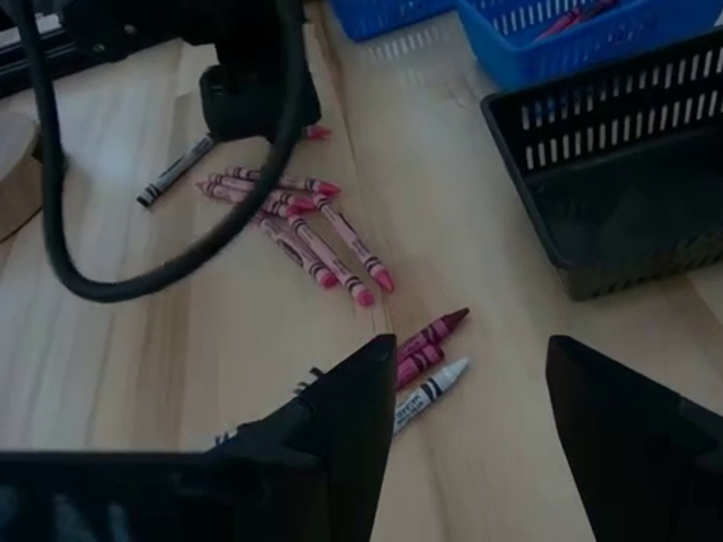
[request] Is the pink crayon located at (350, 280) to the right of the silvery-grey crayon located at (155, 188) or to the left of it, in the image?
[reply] Right.
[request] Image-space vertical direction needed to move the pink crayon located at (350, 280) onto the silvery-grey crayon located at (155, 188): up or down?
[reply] Up.
